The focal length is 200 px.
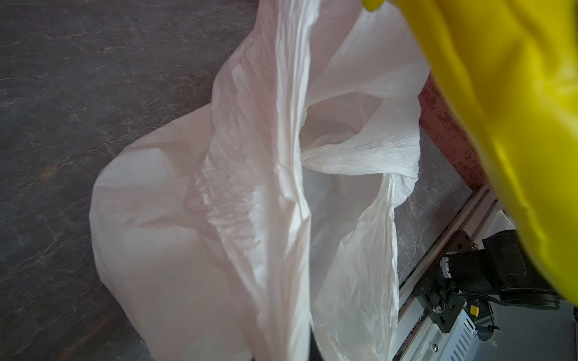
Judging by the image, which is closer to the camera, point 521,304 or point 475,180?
point 521,304

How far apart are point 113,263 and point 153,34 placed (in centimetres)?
37.4

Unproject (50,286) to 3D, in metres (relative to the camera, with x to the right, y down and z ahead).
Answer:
(-0.232, 0.099, 0.198)

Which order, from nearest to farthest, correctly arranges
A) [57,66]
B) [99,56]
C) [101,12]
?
[57,66] → [99,56] → [101,12]

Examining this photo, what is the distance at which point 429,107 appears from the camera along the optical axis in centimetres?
58.4

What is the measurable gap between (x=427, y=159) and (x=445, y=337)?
35.0 centimetres

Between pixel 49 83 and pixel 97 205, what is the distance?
0.202m

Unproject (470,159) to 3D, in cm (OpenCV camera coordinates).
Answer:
(50.0, -5.0, 55.2)

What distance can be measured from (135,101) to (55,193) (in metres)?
0.151

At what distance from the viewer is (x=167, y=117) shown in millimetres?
313

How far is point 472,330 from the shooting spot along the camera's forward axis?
342 mm

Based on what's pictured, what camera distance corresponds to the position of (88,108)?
0.915ft

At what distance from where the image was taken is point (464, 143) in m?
0.549

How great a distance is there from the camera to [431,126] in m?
0.596

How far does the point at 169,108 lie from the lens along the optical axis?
32.1 centimetres

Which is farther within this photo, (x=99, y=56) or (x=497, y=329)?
(x=497, y=329)

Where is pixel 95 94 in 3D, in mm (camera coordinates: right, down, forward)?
(-274, -114, 291)

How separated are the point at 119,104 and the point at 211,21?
0.904 ft

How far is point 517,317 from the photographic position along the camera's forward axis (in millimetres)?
389

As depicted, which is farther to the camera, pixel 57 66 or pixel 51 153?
pixel 57 66

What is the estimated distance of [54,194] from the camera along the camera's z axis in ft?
0.750

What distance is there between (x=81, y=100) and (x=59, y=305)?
24.0cm

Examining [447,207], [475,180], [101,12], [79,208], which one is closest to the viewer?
[79,208]
